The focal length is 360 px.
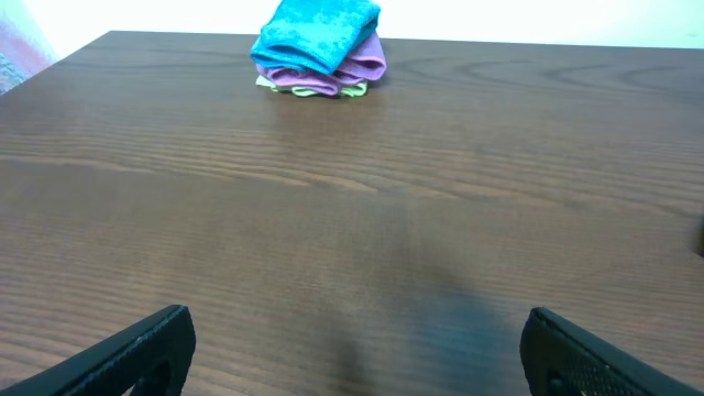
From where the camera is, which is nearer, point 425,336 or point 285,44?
point 425,336

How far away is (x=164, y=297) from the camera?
0.253 metres

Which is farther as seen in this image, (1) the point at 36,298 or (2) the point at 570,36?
(2) the point at 570,36

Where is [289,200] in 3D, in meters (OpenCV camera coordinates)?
(-0.057, 0.001, 0.317)

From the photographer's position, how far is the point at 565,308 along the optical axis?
23.9cm

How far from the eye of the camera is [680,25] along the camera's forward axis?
1.669ft

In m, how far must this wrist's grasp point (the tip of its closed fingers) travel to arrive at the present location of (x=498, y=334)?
0.170

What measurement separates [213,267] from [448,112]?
29.6 cm

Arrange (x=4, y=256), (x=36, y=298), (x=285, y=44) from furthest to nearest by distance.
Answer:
(x=285, y=44), (x=4, y=256), (x=36, y=298)

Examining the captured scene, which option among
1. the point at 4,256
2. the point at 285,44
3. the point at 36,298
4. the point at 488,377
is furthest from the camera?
the point at 285,44

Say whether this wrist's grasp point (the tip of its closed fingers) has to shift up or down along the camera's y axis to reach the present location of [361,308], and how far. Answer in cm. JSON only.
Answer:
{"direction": "down", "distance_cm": 4.1}

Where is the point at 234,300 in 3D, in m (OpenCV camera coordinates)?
(-0.084, 0.071, 0.250)

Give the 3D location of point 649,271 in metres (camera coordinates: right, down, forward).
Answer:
(0.214, 0.052, 0.256)

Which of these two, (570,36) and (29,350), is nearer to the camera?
(29,350)

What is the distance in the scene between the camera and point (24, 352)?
0.748 ft

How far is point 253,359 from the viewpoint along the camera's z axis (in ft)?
0.726

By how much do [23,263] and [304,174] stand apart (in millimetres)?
234

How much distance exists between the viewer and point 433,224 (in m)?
0.293

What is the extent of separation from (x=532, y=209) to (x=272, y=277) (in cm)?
22.1

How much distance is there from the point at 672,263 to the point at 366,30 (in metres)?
0.373

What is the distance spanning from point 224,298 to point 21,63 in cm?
76.7

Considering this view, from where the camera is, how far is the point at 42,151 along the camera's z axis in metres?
0.382

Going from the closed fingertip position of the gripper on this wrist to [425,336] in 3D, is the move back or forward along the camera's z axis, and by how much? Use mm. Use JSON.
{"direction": "forward", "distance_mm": 134}

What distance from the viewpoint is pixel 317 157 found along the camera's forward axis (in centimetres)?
35.9

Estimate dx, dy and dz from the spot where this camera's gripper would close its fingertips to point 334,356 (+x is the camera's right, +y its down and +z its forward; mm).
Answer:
(-11, 64, 126)

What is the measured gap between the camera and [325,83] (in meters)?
0.417

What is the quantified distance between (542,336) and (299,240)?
0.719ft
